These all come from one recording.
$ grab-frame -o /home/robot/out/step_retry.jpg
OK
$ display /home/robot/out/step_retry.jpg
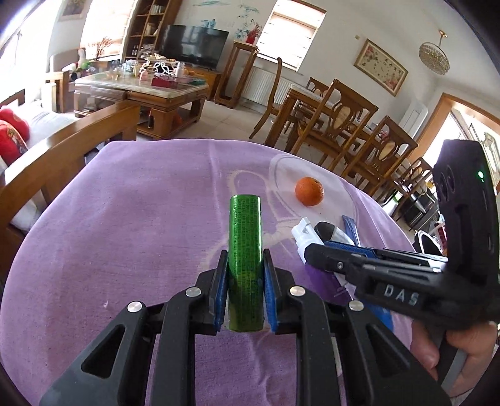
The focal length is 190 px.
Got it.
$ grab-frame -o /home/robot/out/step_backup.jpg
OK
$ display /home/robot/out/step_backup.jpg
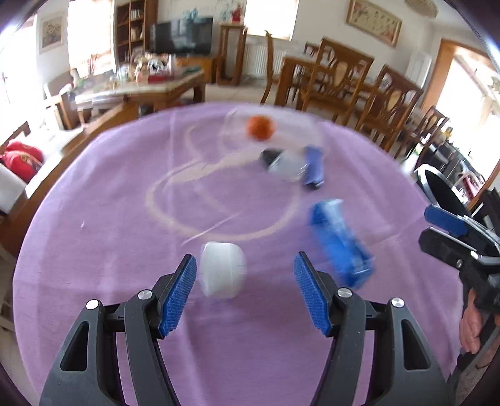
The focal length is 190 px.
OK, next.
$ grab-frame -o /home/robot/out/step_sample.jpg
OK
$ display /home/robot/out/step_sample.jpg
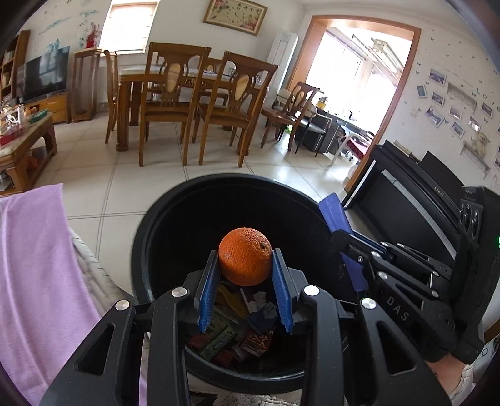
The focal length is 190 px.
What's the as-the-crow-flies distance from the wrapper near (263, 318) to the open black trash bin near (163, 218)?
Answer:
approximately 0.29 meters
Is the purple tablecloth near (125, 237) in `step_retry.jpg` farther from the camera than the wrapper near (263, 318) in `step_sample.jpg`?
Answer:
no
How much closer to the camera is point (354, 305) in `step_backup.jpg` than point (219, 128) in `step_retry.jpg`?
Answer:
1.92 meters
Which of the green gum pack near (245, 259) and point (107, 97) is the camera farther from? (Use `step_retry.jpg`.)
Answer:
point (107, 97)
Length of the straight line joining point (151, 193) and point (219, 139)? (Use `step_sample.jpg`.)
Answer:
approximately 1.22 meters
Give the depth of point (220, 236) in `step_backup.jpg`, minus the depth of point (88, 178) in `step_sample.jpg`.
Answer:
-0.95 meters
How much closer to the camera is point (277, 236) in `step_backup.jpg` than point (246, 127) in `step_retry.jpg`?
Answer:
2.09 meters
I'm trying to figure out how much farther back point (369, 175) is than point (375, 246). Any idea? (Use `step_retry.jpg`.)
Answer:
approximately 1.31 meters
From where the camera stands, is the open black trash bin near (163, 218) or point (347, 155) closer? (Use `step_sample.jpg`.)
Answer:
the open black trash bin near (163, 218)
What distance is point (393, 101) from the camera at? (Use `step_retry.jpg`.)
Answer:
approximately 2.25 meters
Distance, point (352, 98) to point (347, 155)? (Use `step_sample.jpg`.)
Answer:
approximately 1.53 meters
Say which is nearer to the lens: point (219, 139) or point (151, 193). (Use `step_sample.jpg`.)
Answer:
point (151, 193)
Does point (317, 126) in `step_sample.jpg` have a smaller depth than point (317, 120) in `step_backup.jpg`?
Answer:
no
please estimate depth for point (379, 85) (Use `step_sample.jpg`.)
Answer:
approximately 2.98 meters
